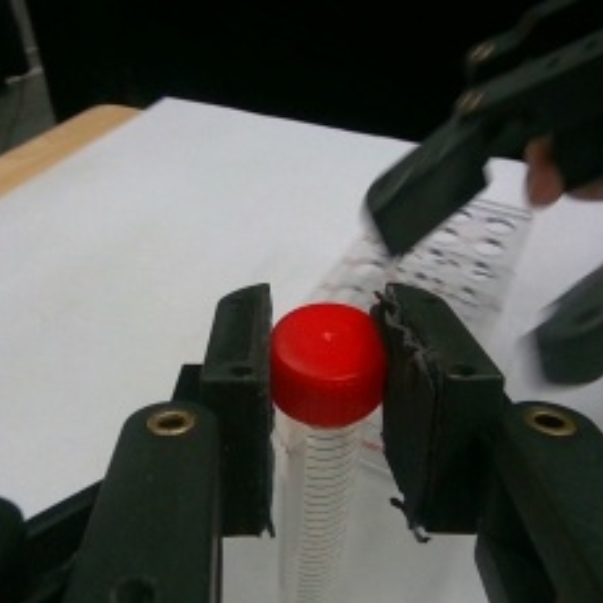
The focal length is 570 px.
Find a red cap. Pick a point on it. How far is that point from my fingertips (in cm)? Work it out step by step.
Where the fingertips would meet: at (321, 353), depth: about 11.4 cm
Red cap: at (329, 350), depth: about 8.7 cm
Forward = object depth - fingertip depth = 8.7 - 11.4 = -2.7 cm
Right of the fingertips: about -0.1 cm
Down from the fingertips: about -0.2 cm
Distance = sqrt(forward^2 + right^2 + down^2) = sqrt((-2.7)^2 + (-0.1)^2 + (-0.2)^2) = 2.7 cm
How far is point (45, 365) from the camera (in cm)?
33.5
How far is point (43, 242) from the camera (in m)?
0.43
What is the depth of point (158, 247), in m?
0.42
